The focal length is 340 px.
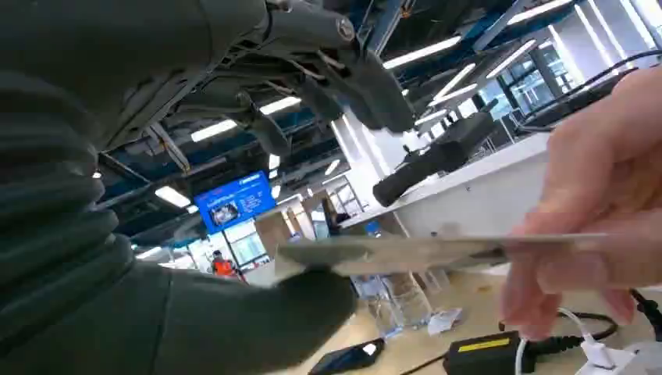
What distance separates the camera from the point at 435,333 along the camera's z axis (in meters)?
0.581

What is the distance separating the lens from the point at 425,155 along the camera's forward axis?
0.463 metres

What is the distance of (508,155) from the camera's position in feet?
0.979

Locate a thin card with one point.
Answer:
(414,251)

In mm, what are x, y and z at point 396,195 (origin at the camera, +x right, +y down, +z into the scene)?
(94, 10, 524)

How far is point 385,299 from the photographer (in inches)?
25.86

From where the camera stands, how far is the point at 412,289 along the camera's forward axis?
658 millimetres

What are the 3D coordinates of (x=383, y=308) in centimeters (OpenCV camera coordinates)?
(9.3, 23.5, 66.1)

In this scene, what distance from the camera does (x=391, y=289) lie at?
2.123ft

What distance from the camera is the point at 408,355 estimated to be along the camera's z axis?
55.1 cm

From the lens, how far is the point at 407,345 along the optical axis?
58.7 centimetres
